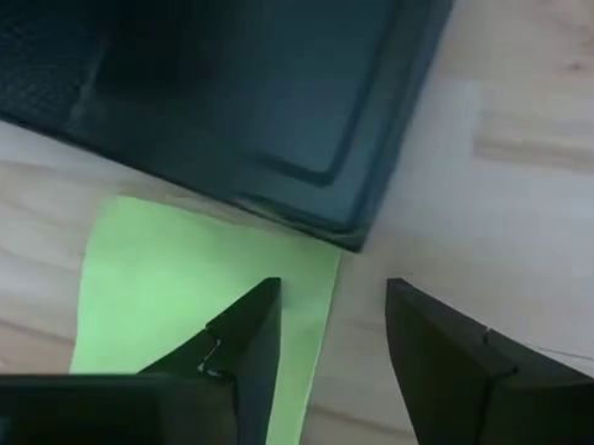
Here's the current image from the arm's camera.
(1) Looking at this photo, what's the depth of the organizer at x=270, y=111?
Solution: Looks like 103mm.
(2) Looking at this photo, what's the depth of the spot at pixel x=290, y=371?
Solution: Looks like 103mm.
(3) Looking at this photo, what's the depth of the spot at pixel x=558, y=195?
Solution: Looks like 93mm.
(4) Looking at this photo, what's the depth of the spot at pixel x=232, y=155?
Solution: Looks like 104mm.
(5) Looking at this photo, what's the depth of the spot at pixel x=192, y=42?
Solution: Looks like 108mm.
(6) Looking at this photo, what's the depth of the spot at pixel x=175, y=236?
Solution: Looks like 109mm.
